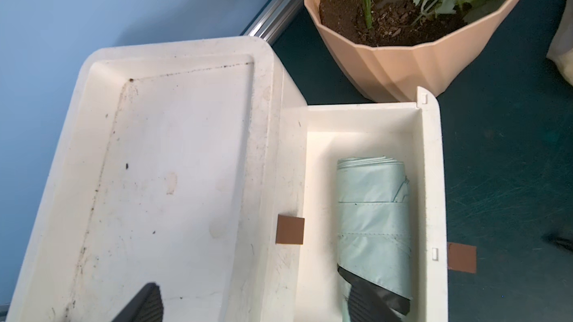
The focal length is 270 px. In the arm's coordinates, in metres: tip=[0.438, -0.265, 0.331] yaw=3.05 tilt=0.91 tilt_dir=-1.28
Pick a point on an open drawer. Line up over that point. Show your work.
Open drawer: pixel (431, 182)
Where the gripper would land: (347, 247)
Offset right in the image ≈ 0.078 m
Offset up in the image ≈ 0.049 m
Image right, in the arm's axes = (cos(yaw), sin(yaw)) = (cos(3.05), sin(3.05)) = (-0.996, 0.091)
Image up, in the arm's axes = (-sin(yaw), cos(yaw)) = (-0.091, -0.996)
Move = offset right · image right + offset up · image up = 0.078 · (-0.996, 0.091) + 0.049 · (-0.091, -0.996) = (-0.082, -0.042) m
Goal = tip + move = (0.438, -0.265) + (-0.082, -0.042) = (0.356, -0.307) m
Length of the move = √((-0.082)² + (-0.042)²) = 0.092 m
Lined up before moving (within 0.02 m)? 0.092 ≥ 0.02, so no
